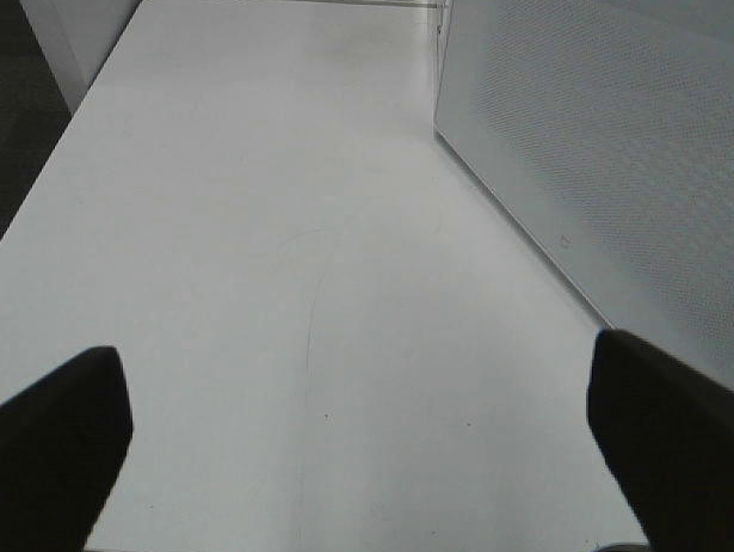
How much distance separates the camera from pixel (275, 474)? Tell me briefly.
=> Its depth is about 36.5 cm.
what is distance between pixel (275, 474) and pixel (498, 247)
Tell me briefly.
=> ~24.0 cm
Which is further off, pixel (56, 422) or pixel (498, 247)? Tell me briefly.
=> pixel (498, 247)
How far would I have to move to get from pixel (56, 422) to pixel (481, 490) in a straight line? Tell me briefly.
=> Straight line: 30.9 cm.
